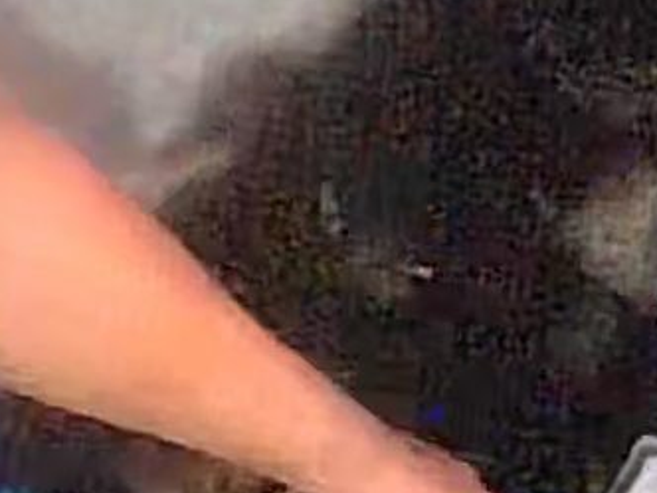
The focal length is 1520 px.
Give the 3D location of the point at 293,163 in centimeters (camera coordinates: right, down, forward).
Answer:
(-3.0, -7.3, 135.7)

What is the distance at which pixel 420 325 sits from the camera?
52.42 inches

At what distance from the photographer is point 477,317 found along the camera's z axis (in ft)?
4.312

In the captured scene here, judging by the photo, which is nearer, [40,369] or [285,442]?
[40,369]

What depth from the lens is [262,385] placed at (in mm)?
529

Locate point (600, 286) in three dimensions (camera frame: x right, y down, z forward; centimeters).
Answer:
(23.1, 3.3, 127.2)

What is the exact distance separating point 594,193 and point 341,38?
0.262 meters

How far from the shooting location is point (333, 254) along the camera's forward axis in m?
1.355

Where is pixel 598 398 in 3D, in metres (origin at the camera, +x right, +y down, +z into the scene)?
(0.228, 0.129, 1.264)

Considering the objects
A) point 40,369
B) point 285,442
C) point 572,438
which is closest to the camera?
point 40,369

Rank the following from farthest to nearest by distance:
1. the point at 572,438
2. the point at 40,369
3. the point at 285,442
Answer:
the point at 572,438 > the point at 285,442 > the point at 40,369

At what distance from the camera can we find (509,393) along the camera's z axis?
129.6 centimetres

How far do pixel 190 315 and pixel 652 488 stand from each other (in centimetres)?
28.9

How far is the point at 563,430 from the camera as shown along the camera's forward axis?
1272 mm

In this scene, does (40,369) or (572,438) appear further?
(572,438)

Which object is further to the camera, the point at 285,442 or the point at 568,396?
the point at 568,396

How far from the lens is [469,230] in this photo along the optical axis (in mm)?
1329

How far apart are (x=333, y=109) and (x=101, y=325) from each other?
0.881 metres

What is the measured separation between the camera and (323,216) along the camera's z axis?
1.358 m

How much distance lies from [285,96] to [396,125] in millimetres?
100

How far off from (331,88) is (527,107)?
0.567 feet

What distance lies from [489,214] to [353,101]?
0.155m

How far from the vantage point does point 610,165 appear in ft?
4.265
